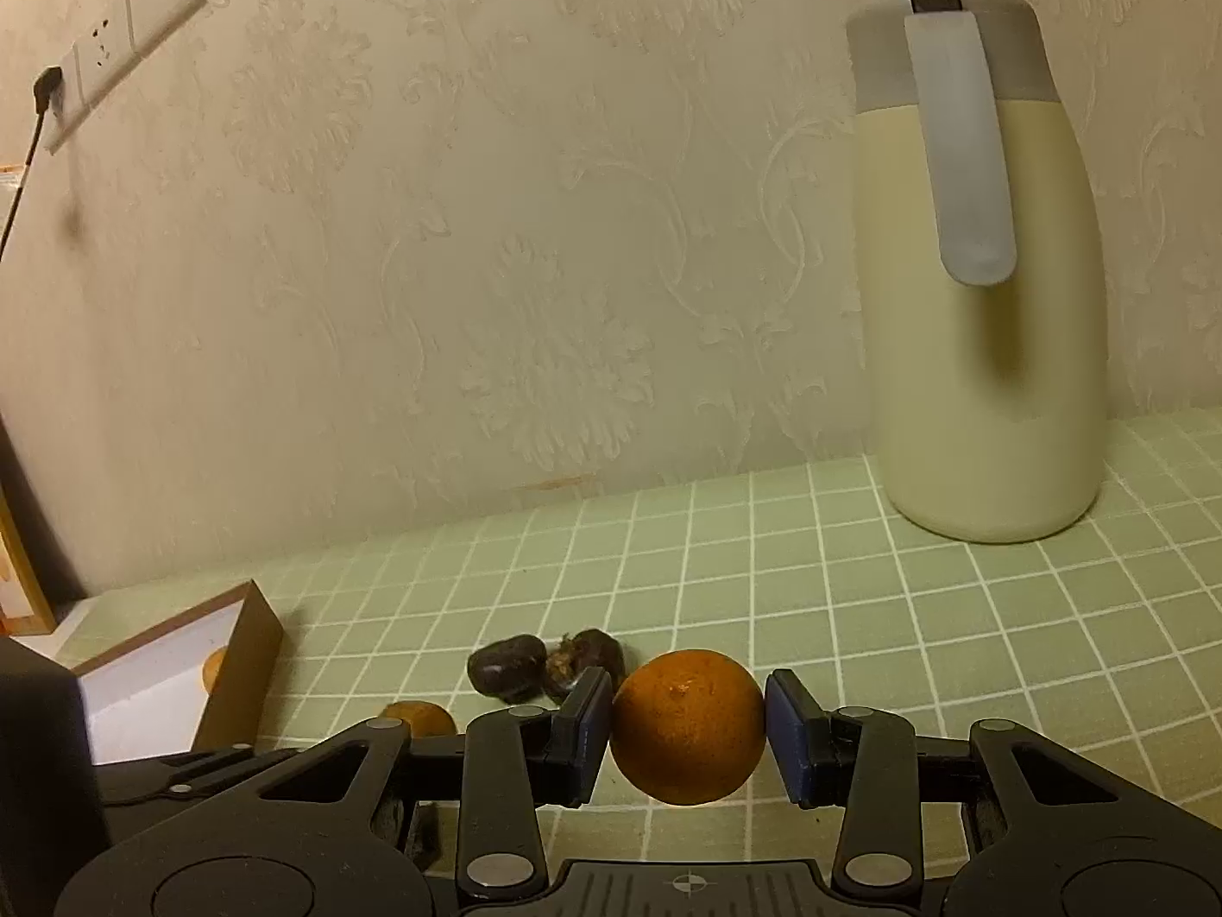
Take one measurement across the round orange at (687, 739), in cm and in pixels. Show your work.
True size ≈ 3.4 cm
Edges: (687, 649), (687, 804)
Size in the image = 804 − 649 = 155 px
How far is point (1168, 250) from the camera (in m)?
0.329
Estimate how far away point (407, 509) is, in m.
0.490
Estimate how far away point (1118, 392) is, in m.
0.391
